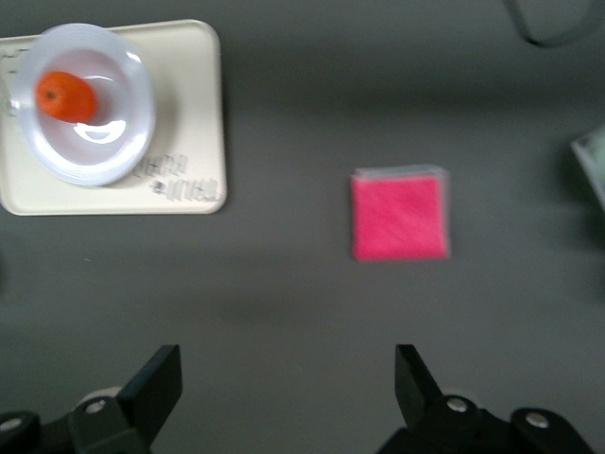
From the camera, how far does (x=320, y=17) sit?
1.591ft

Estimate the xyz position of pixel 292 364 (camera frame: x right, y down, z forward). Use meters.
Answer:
(-0.019, 0.208, 0.558)

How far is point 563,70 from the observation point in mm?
449

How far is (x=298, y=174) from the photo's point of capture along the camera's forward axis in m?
0.518

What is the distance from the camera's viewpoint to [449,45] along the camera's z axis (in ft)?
1.530

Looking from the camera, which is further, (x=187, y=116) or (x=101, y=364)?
(x=101, y=364)

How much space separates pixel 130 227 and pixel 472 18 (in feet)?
1.844

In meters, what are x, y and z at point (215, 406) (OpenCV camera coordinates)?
(-0.146, 0.288, 0.589)

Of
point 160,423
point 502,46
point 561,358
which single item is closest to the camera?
point 160,423

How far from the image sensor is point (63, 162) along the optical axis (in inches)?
22.26

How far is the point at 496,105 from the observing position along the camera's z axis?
46.6 cm

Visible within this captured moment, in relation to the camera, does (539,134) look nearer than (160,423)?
No

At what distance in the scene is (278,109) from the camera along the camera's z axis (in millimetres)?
510

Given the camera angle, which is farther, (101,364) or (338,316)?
(101,364)

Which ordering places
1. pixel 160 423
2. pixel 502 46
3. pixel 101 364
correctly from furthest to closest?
pixel 101 364
pixel 502 46
pixel 160 423

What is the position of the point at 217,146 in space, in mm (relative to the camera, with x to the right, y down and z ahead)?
(-126, -119, 527)

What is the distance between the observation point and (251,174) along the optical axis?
52.8cm

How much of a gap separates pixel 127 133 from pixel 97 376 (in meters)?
0.408

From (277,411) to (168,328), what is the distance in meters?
0.217

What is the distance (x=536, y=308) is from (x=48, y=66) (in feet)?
2.510

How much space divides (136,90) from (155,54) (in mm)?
61

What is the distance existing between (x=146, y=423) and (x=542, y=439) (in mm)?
115

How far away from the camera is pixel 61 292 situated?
605 millimetres
